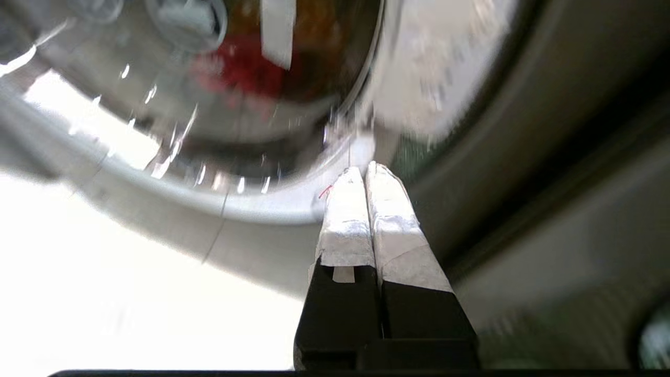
Question: From where this photo was taken, how far away is pixel column 437, row 172?
(A) 15.8 cm (B) 25.3 cm
Answer: B

Question: For pixel column 510, row 237 and pixel column 421, row 54, which is farther from the camera?
(A) pixel column 421, row 54 (B) pixel column 510, row 237
Answer: B

Question: I'm wondering how far pixel column 510, row 237 is from pixel column 421, row 54.
(A) 9.5 cm (B) 4.4 cm (C) 20.6 cm (D) 44.8 cm
Answer: C

